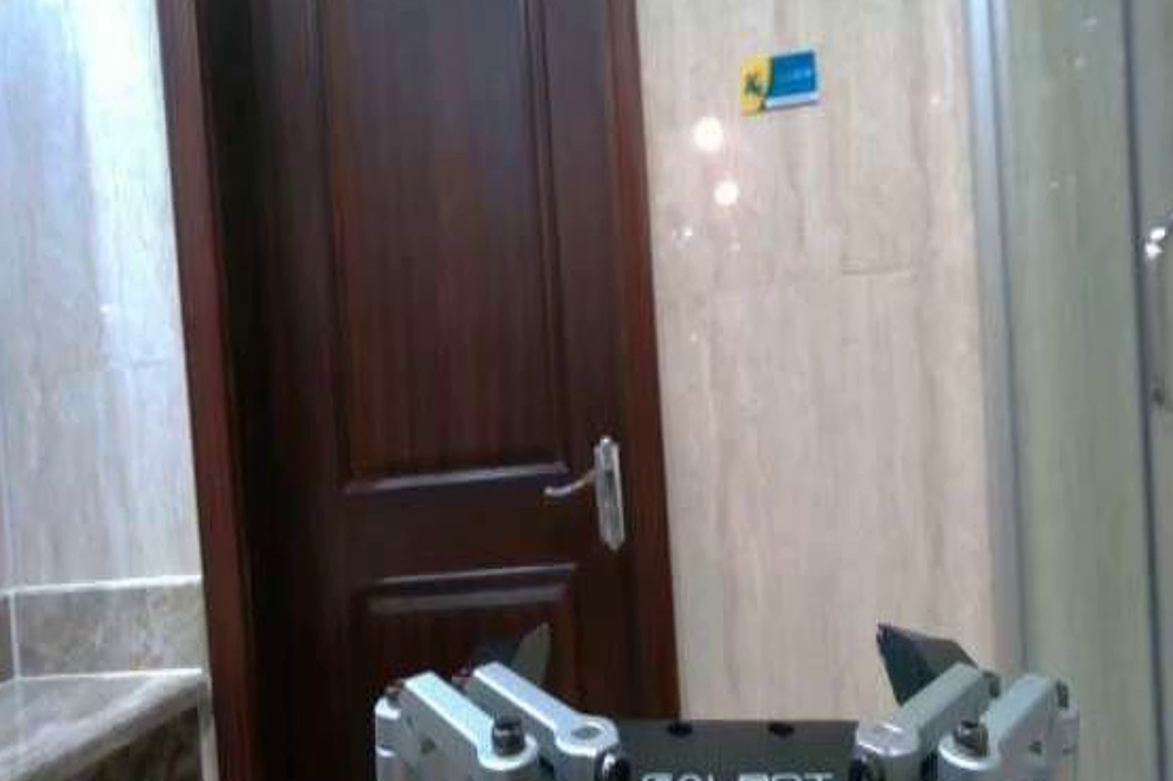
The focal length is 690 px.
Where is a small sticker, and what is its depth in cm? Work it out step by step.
Position in the image: (779, 81)
Opposite edges: (741, 86), (817, 79)
Apparent size = sqrt((817 - 741)^2 + (86 - 79)^2) = 76 px
Physical size ≈ 12.4 cm
Depth = focal length * physical size / apparent size = 690 * 12.4 / 76 = 112.6 cm
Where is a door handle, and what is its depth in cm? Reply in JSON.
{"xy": [603, 474], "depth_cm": 126.6}
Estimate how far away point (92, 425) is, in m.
1.26
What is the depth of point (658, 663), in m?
1.16
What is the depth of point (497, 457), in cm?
129.8
